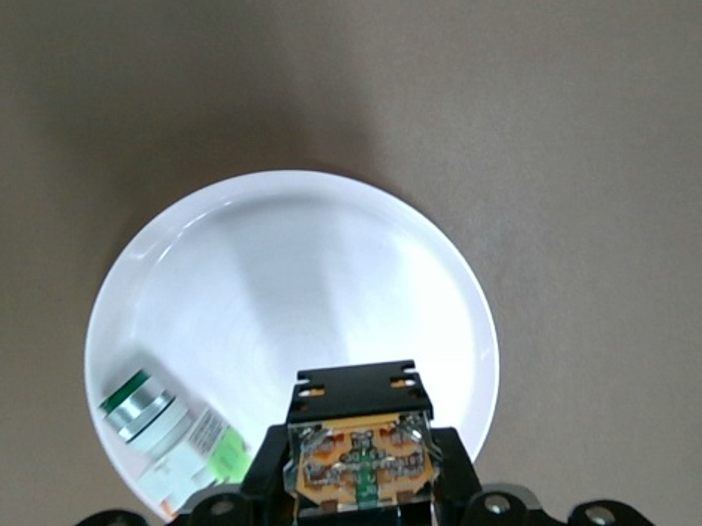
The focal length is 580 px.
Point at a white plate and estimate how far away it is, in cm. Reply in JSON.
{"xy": [274, 273], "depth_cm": 26.3}
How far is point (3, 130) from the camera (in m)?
0.249
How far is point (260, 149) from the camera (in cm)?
25.8
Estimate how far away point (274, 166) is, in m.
0.260
